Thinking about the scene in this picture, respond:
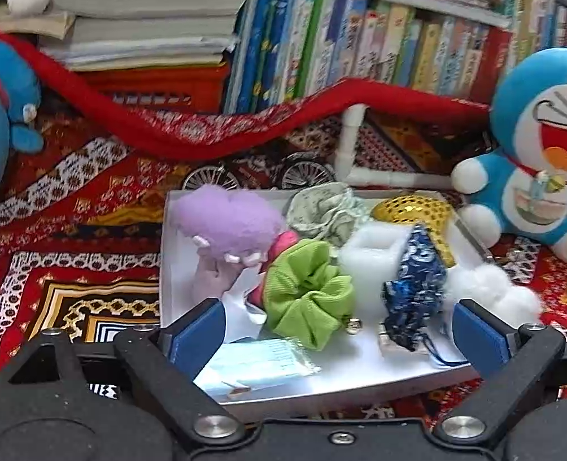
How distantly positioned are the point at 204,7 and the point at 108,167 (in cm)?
20.0

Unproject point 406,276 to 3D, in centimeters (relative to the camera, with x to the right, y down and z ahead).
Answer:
(9.5, 3.6, 31.7)

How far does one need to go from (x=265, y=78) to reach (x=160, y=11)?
0.145m

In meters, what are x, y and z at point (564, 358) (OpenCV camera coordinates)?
(0.065, 0.032, 0.081)

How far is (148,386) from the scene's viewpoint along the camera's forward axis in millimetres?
77

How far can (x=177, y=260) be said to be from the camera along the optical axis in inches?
13.57

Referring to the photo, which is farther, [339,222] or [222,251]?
[339,222]

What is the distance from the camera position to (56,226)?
38.8 centimetres

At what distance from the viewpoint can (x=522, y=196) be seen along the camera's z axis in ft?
1.388

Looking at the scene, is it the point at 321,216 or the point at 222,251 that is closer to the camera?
the point at 222,251

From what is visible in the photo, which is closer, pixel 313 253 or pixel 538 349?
pixel 538 349

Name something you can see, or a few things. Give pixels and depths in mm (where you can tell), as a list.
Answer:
- white tray (345, 381)
- packet (260, 364): 273 mm
- patterned cloth (62, 253): 361 mm

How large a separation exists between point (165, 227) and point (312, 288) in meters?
0.138

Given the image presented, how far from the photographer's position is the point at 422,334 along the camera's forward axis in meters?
0.314

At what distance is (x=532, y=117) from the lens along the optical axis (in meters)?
0.371

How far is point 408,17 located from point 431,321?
368 mm

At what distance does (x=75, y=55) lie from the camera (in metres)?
0.355

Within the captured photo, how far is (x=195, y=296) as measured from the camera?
0.318 metres
